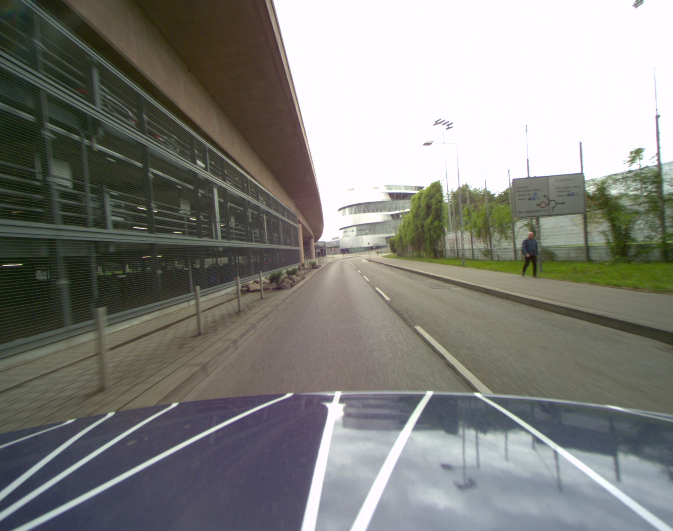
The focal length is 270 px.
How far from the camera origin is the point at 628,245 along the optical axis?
11.9 m

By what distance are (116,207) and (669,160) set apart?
62.6 ft

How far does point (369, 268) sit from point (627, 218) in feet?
55.7

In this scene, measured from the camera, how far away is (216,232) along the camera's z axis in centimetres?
1104

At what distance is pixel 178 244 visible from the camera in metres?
8.28

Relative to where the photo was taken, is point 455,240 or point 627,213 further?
point 455,240

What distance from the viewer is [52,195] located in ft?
16.3

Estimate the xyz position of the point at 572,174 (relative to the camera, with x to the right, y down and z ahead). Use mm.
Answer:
(11849, -4581, 13391)

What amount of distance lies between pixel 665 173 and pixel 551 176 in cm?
402

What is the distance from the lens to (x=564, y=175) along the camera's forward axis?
1156 cm

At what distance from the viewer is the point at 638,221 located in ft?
38.0

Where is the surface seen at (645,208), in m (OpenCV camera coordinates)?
(13.15, -2.44, 11.37)

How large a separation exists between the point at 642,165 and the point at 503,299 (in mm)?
10099

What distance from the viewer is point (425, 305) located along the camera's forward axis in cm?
800

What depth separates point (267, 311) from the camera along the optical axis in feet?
25.1

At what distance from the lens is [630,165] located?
1158 cm

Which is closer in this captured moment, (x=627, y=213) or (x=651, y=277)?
(x=651, y=277)

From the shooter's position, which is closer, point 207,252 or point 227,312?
point 227,312

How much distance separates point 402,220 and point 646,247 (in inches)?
1214

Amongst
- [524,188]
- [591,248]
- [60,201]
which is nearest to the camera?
[60,201]

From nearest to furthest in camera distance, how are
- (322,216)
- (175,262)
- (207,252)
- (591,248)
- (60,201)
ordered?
(60,201), (175,262), (207,252), (591,248), (322,216)

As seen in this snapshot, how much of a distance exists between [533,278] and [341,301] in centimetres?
786

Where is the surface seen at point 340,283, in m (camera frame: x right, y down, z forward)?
(0.22, 0.96, 14.92)
